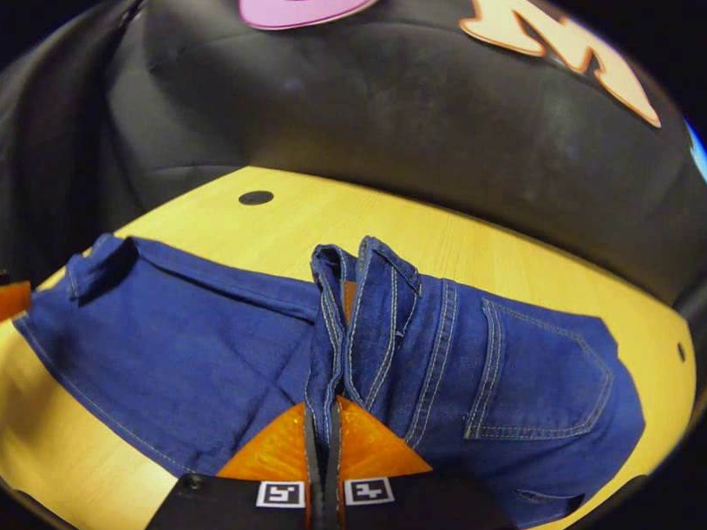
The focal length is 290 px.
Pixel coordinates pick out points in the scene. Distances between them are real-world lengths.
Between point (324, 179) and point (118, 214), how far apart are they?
60.5 centimetres

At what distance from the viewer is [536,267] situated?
35.8cm

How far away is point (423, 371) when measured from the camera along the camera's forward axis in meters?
0.177

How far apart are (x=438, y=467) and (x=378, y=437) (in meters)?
0.085

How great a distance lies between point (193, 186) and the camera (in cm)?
55.3

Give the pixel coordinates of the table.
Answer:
(53,451)

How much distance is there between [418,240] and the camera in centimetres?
36.2

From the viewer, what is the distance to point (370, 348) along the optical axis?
0.526 feet

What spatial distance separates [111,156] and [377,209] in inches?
28.01

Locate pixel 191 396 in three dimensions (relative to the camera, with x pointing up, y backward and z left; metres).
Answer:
(-0.104, -0.151, 0.112)

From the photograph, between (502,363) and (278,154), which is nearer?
(502,363)

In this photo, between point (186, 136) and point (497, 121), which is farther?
point (186, 136)

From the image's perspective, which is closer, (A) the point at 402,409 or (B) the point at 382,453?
(B) the point at 382,453

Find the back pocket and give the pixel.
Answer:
(539, 373)

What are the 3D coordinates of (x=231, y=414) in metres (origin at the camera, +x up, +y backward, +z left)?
(-0.110, -0.145, 0.078)

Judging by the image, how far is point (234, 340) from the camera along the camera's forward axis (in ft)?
0.650

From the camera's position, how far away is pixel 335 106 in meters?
0.353

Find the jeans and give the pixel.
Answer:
[174,356]

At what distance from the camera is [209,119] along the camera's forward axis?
423mm

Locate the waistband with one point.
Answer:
(343, 312)

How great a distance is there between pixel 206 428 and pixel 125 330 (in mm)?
138
